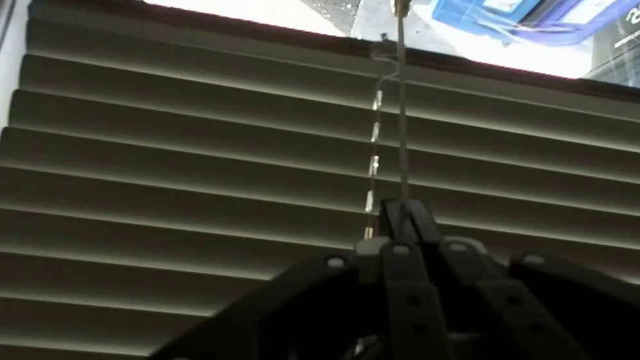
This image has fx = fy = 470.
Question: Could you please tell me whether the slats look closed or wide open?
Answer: The slats look closed.

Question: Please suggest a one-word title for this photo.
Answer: Blinds

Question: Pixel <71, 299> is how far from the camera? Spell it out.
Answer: twenty-one centimetres

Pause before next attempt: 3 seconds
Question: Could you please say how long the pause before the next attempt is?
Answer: The pause before the next attempt is 3 seconds.

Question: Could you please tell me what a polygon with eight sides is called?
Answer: An octagon

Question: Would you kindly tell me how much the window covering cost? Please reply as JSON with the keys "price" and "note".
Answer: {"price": null, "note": "The price can't be told from the photo."}

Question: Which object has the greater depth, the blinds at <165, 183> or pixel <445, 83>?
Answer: pixel <445, 83>

